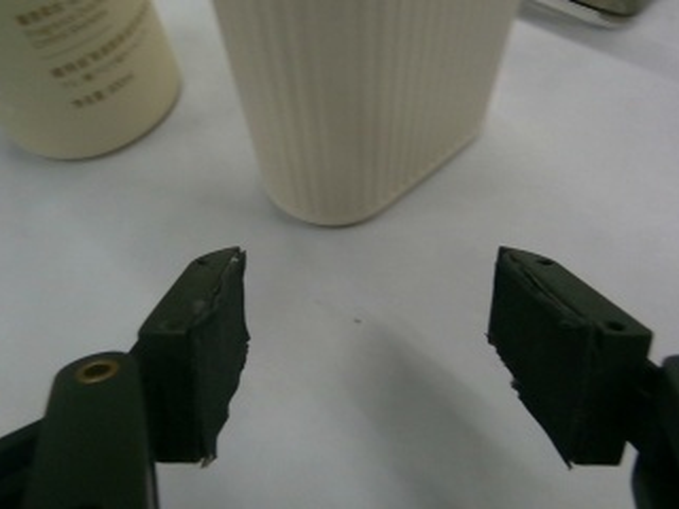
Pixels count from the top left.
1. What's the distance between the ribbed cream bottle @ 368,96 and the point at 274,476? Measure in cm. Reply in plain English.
The actual distance between the ribbed cream bottle @ 368,96 and the point at 274,476 is close to 10.4 cm.
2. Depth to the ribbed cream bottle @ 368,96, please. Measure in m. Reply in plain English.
The ribbed cream bottle @ 368,96 is at a depth of 0.121 m.
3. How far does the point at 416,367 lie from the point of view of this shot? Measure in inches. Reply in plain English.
From where the picture was taken, the point at 416,367 is about 5.4 in away.
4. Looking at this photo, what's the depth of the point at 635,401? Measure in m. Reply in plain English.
The estimated depth of the point at 635,401 from the camera is 0.069 m.
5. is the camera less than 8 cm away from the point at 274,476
Nope.
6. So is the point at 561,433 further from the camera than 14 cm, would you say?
Nope.
